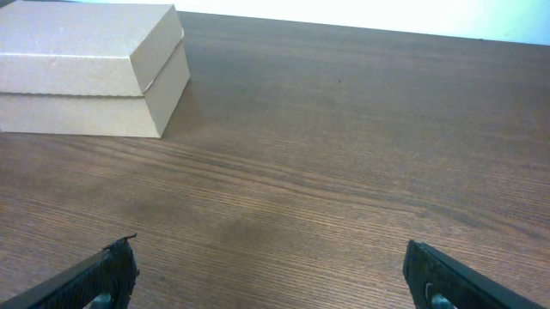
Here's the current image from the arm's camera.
Prompt: Depth ordering question: the surface at 488,245 in front of the surface at 81,100 relative to the camera? Write 1 for yes and 0 for no.
Response: 1

Prompt: Tell me the distance from the viewpoint to the box at 94,77. Round it.
Response: 27 centimetres

Prompt: Tell me: the surface at 122,165 or the surface at 211,16, which is nearer the camera?
Response: the surface at 122,165

Prompt: Tell me the distance between the camera and the surface at 259,19. Round it.
Response: 57 centimetres

Prompt: So how far away from us is the surface at 391,214 in this picture? Round it.
Response: 25 centimetres

Prompt: please estimate depth for the surface at 284,175
Round it.
Response: 29 centimetres

